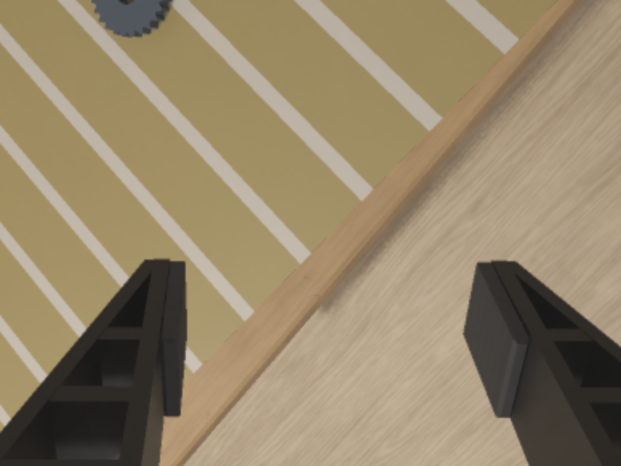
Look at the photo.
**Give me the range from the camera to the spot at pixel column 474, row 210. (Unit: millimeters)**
945

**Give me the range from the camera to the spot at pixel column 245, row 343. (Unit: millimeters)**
358

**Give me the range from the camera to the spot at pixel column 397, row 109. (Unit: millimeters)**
312

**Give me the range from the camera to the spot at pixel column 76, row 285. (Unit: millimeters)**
389

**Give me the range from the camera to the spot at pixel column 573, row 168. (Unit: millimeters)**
896

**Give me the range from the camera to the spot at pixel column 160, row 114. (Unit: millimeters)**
353

